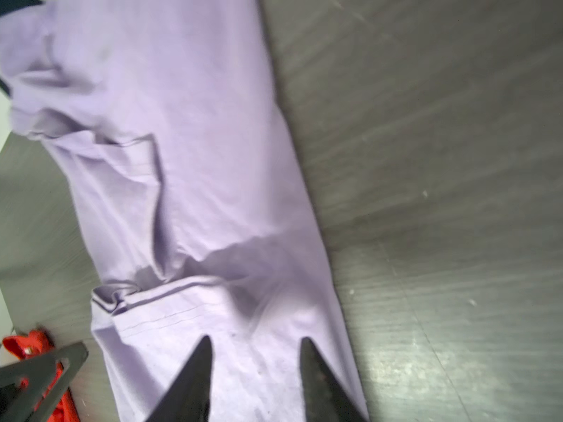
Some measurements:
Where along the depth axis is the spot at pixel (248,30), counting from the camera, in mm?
Along the camera's viewing axis, the spot at pixel (248,30) is 118 millimeters out.
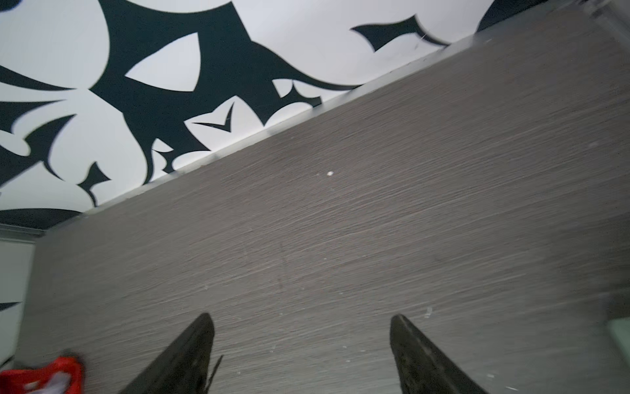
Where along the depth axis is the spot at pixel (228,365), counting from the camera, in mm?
Along the camera's viewing axis, the spot at pixel (228,365) is 309 millimeters out.
